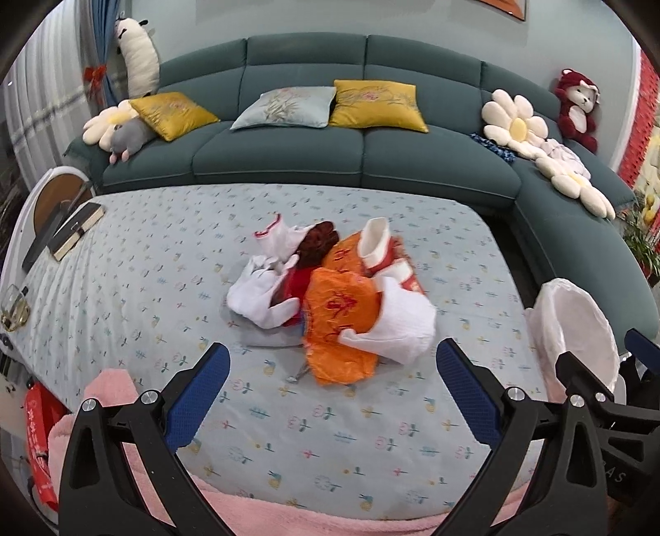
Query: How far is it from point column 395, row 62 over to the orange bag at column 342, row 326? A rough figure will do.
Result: approx 1488 mm
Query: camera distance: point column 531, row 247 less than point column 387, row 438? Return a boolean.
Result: false
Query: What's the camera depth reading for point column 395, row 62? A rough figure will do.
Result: Estimated at 1047 mm.
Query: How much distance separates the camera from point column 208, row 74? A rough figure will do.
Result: 1110 mm from the camera.
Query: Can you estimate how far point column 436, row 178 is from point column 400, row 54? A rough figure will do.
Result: Straight line: 881 mm.
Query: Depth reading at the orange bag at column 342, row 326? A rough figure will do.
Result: Depth: 268 mm.
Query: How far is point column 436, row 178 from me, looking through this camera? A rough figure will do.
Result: It's 854 mm away.
